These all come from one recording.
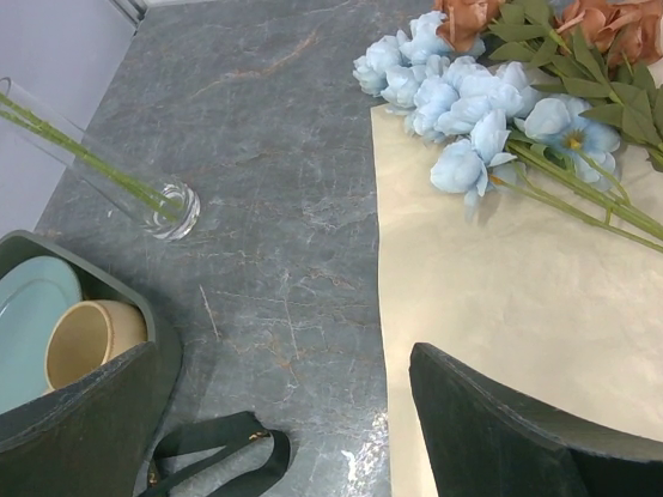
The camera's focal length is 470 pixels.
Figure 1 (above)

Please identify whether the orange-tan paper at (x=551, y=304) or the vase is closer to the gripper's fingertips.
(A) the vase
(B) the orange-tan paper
B
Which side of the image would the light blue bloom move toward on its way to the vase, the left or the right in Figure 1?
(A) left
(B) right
A
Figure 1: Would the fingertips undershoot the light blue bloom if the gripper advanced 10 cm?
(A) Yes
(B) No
A
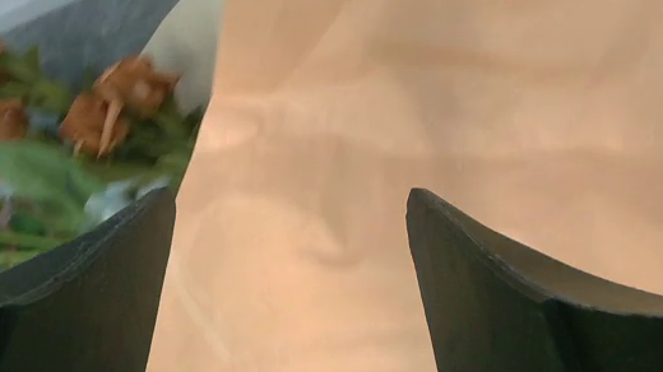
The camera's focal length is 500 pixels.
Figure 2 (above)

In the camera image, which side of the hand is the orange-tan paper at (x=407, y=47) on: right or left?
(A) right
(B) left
A
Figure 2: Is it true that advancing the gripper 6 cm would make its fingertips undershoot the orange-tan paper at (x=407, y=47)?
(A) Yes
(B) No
A
